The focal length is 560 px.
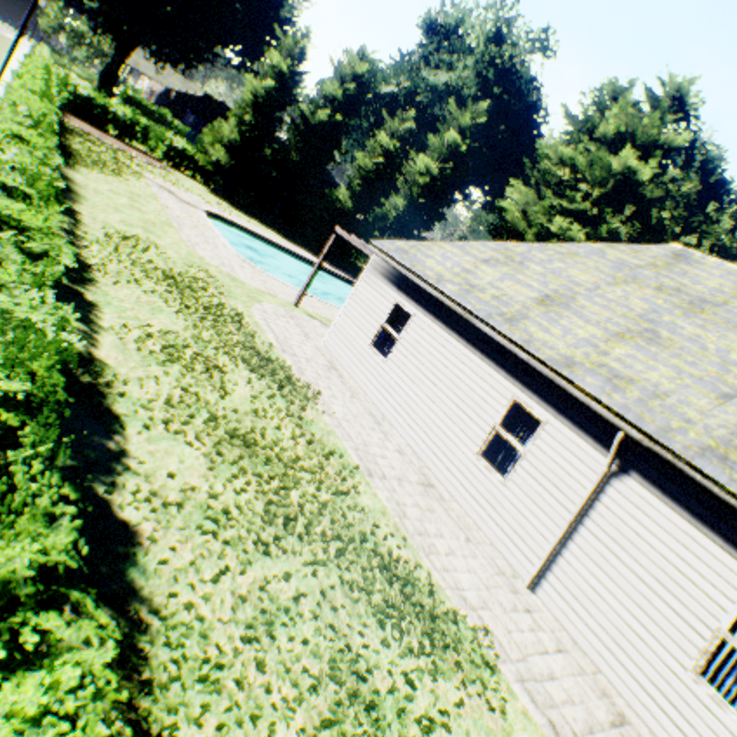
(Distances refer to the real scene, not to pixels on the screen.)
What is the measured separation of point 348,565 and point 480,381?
5761mm

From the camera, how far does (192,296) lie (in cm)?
1436

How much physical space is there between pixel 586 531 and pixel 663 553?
127 centimetres

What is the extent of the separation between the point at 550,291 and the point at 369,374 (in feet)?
17.1

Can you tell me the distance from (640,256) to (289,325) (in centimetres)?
1023

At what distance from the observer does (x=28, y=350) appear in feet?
15.4

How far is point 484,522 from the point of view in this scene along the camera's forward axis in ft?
36.8

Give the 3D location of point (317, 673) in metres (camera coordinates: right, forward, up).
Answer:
(-0.49, 5.92, -2.98)

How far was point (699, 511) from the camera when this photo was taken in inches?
329

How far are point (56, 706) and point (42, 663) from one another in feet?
1.25

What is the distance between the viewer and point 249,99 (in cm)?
3470

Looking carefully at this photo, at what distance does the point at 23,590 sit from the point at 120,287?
34.4ft

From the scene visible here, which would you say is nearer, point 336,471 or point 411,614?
point 411,614

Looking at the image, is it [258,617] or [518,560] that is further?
[518,560]

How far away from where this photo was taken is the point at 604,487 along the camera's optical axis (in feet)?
31.4

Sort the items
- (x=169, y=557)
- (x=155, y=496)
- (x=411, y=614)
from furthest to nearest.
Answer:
(x=411, y=614)
(x=155, y=496)
(x=169, y=557)

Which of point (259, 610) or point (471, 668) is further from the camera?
point (471, 668)

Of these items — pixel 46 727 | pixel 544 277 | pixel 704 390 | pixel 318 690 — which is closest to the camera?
pixel 46 727

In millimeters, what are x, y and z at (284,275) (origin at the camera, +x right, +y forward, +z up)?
(-4974, 33169, 5701)

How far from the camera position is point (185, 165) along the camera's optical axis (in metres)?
37.6

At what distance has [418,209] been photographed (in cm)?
4431

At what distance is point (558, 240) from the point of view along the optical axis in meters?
41.2

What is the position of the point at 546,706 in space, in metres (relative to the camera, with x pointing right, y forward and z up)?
(2.29, 7.45, -4.24)
